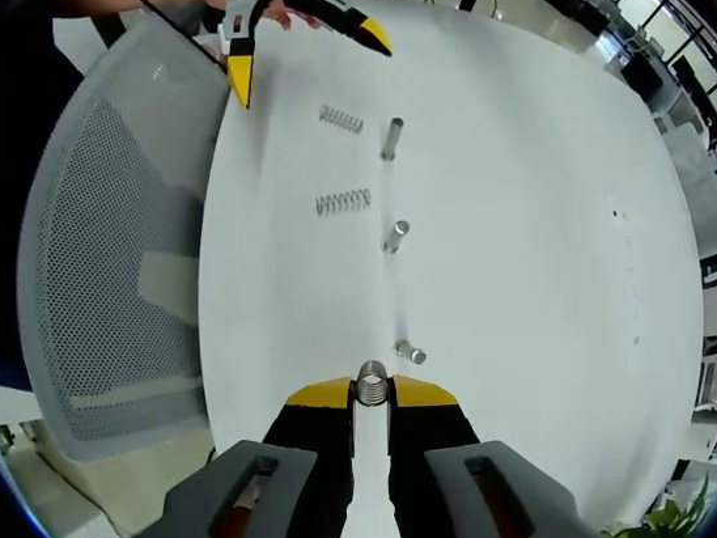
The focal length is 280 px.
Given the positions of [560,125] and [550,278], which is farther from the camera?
[560,125]

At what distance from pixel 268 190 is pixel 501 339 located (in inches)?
11.11

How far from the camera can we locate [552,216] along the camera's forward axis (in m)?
0.28

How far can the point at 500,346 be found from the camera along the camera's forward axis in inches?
9.87

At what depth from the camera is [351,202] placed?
0.27 metres

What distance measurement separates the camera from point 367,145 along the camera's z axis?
28.0cm

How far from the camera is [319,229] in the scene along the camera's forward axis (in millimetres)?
259

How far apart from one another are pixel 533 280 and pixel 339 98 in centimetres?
31.1

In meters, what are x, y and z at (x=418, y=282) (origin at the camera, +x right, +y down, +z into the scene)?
(0.056, 0.012, 0.257)

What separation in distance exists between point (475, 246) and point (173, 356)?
1.088 ft

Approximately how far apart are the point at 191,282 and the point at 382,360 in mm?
219

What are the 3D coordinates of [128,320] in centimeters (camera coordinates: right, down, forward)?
(-21.4, 5.0, 19.0)

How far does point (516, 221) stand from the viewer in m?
0.28

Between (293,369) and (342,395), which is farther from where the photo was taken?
(293,369)

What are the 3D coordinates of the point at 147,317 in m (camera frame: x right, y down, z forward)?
(-0.206, 0.049, 0.211)

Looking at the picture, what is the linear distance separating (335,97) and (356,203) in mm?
148

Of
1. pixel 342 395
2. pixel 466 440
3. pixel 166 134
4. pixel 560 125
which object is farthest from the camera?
pixel 560 125

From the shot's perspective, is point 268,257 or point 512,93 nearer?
point 268,257

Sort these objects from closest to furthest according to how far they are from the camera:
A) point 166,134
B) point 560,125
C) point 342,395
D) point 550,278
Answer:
point 342,395 < point 166,134 < point 550,278 < point 560,125

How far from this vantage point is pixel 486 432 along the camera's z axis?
9.17 inches

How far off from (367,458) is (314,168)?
0.29m

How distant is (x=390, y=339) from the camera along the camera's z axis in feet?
0.81

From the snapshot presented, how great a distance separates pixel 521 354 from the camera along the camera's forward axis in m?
0.25
